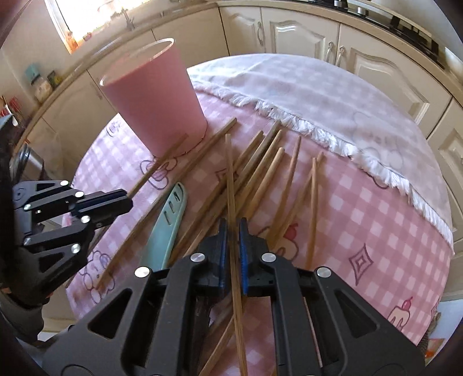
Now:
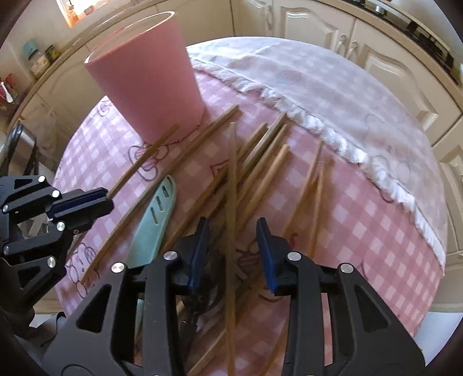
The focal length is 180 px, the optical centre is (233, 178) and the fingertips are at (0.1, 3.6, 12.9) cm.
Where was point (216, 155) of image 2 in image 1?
[220, 162]
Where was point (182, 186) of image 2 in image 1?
[191, 191]
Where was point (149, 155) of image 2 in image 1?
[158, 165]
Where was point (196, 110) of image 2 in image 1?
[199, 125]
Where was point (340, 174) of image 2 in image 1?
[333, 167]
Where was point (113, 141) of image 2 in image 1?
[125, 158]
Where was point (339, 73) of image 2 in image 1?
[326, 79]
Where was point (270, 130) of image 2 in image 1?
[267, 136]
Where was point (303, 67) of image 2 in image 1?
[293, 78]
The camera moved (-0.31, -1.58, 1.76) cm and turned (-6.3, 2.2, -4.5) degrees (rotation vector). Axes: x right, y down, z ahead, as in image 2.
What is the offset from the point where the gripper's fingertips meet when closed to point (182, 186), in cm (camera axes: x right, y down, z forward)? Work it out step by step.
Same point in image 1: (191, 191)
Lens distortion: small
Without the rotation = (191, 191) rotated by (6.3, -2.2, 4.5) degrees = (184, 168)
Shift in y = 168 - 186 = -18 px
Pixels from centre = 168 - 178 = -10 px
Depth = (focal length * move down - pixels from centre * move ahead) / shift = (180 * (-1.58) - (-10) * 1.76) / (-18) = (-284.4 - (-17.6)) / (-18) = -266.8 / (-18) = 14.8 cm
Right of the camera = (x - centre x) * depth / focal length = (182 - 233) * 14.8 / 180 = -4.2 cm
Down from the camera = (y - centre y) * depth / focal length = (186 - 178) * 14.8 / 180 = 0.7 cm
Offset = (right, down, depth) - fingertips = (-4.2, 0.7, 14.8) - (0.1, 3.6, 12.9) = (-4.3, -2.9, 1.9) cm
Is that point where the fingertips would close? no
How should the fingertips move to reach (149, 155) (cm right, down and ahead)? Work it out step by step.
Same point in image 1: (158, 165)
Lens distortion: too large to triangulate
Depth ~ 14.3 cm
Right of the camera ~ -7.3 cm
Down from the camera ~ -2.0 cm
Offset = (right, down, depth) - fingertips = (-7.3, -2.0, 14.3) - (0.1, 3.6, 12.9) = (-7.4, -5.6, 1.4) cm
Is that point where the fingertips would close? no
